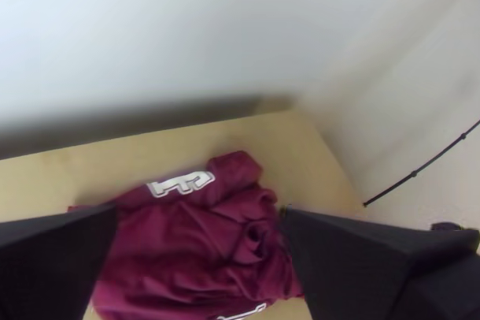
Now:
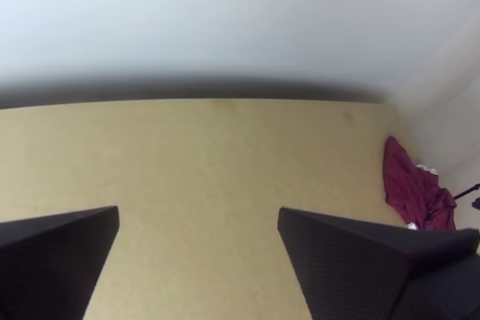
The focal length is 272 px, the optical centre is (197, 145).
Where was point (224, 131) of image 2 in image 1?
[55, 192]
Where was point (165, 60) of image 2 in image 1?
[4, 109]
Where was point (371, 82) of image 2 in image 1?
[272, 86]
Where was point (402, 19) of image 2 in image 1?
[298, 10]
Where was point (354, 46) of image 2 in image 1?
[238, 52]
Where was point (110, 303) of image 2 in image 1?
out of view
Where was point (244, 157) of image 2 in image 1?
hidden
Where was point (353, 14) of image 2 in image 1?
[227, 14]
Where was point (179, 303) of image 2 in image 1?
out of view
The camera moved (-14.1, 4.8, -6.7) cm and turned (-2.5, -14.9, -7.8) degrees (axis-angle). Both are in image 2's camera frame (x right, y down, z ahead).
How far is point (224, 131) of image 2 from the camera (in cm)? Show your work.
Same point in image 1: (55, 192)
Lens distortion: too large to triangulate
Estimated depth ≈ 41.3 cm
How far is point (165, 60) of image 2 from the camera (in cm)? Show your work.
Same point in image 1: (4, 109)
Lens distortion: too large to triangulate
Estimated depth ≈ 49.0 cm
